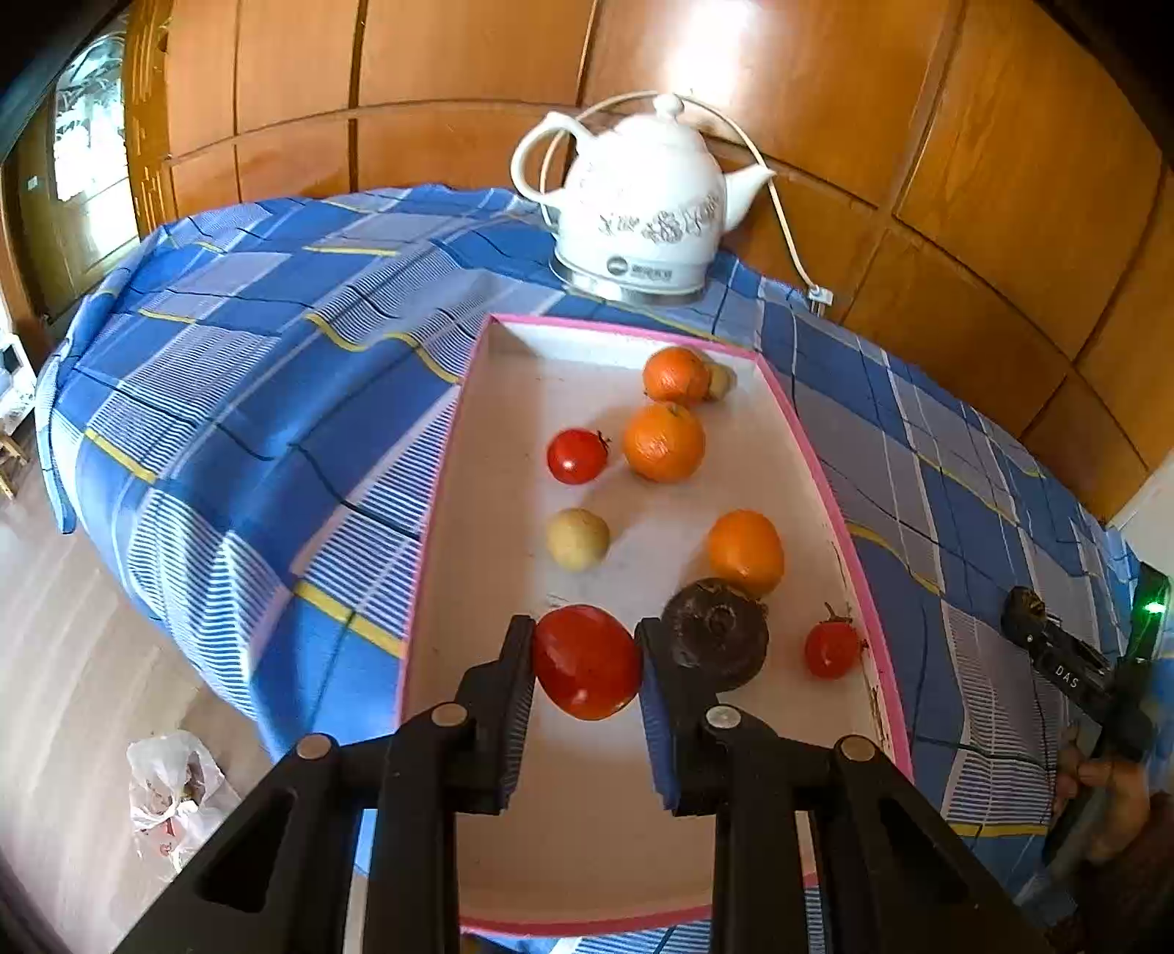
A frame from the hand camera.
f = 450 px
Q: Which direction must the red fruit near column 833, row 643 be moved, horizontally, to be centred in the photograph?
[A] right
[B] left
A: [B]
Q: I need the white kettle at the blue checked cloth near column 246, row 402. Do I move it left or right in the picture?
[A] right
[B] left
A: [B]
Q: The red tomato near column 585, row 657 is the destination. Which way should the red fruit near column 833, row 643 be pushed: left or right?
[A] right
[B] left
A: [B]
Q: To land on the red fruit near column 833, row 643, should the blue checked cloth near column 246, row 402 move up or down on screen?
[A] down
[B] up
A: [A]
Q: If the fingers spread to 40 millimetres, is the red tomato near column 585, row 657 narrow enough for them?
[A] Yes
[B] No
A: [A]
